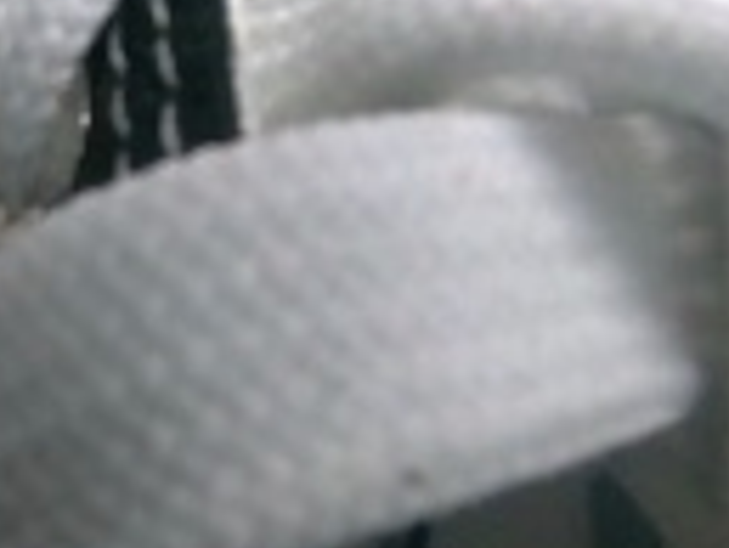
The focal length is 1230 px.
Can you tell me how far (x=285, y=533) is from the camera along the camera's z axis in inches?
2.09

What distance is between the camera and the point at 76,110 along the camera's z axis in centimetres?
6.3

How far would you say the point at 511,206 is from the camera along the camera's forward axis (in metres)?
0.059

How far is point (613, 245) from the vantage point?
61 millimetres

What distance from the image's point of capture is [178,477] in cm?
5.4

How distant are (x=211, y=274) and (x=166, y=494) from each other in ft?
0.033

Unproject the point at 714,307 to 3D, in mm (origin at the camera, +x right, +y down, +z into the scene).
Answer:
(16, 2, 62)

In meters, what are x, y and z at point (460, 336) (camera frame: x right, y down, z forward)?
(0.004, 0.003, 0.057)

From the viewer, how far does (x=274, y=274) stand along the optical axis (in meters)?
0.055

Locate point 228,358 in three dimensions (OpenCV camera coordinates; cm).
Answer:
(-0.6, 0.4, 5.4)

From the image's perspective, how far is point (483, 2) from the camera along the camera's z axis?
6.1 centimetres

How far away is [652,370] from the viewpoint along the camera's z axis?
6.0cm

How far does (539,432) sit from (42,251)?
24mm

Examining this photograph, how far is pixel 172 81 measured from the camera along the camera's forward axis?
0.200 ft
